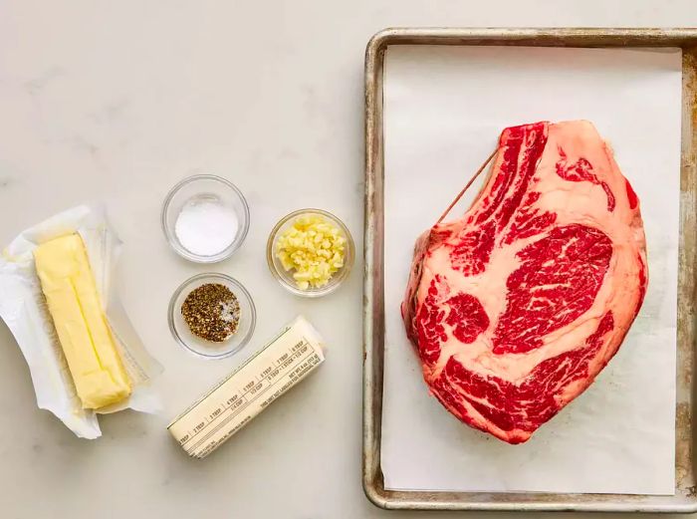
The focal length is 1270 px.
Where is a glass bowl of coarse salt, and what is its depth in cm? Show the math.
Pixel: (205, 218)
Edge pixels: (192, 176), (217, 261)
Size in pixels = sqrt((217 - 192)^2 + (261 - 176)^2) = 89 px
True size: about 6.2 cm
Distance from the camera = focal length * true size / size in pixels = 1270 * 6.2 / 89 = 88.5 cm
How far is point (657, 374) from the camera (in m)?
0.869
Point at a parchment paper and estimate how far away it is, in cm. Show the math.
Pixel: (425, 185)
Edge pixels: (521, 50), (545, 488)
Size in pixels = sqrt((545 - 521)^2 + (488 - 50)^2) = 439 px
True size: about 30.0 cm
Distance from the camera = focal length * true size / size in pixels = 1270 * 30.0 / 439 = 86.8 cm
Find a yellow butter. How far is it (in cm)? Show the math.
Pixel: (82, 322)
Edge pixels: (54, 240), (108, 403)
Size in pixels = sqrt((108 - 54)^2 + (403 - 240)^2) = 172 px
True size: about 11.7 cm
Distance from the camera = focal length * true size / size in pixels = 1270 * 11.7 / 172 = 86.4 cm
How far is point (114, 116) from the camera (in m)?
0.895
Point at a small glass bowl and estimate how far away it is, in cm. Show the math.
Pixel: (201, 343)
Edge pixels: (167, 312), (255, 325)
Size in pixels = sqrt((255 - 167)^2 + (325 - 312)^2) = 89 px
True size: about 6.3 cm
Distance from the camera = focal length * true size / size in pixels = 1270 * 6.3 / 89 = 89.9 cm
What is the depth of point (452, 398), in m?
0.820
